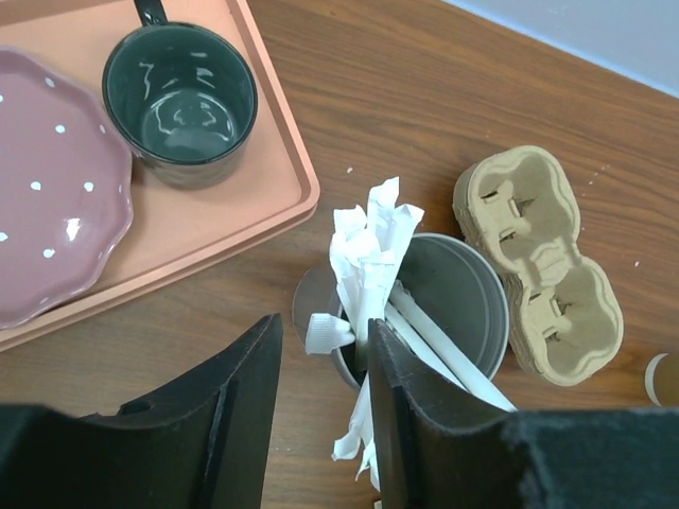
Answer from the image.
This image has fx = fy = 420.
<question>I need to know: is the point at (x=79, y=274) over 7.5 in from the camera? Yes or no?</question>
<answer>Yes.</answer>
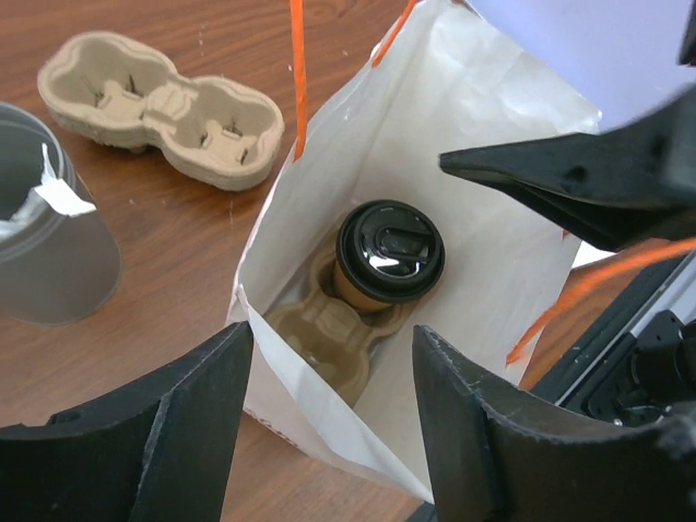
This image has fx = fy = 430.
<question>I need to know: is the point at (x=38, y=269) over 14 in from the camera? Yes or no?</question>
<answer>No.</answer>
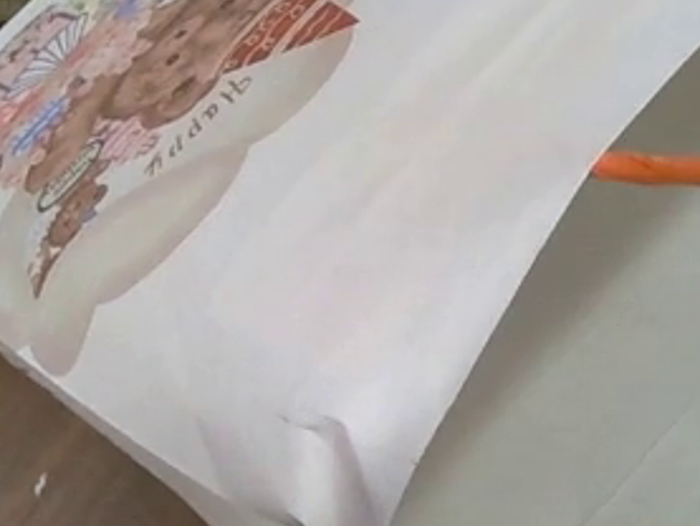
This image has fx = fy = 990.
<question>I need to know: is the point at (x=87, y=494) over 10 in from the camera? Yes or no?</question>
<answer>Yes.</answer>
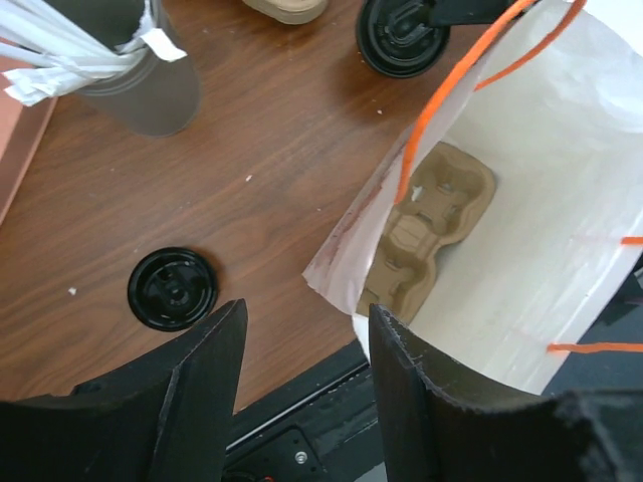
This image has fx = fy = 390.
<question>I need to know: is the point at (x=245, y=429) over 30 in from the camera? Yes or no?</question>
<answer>No.</answer>
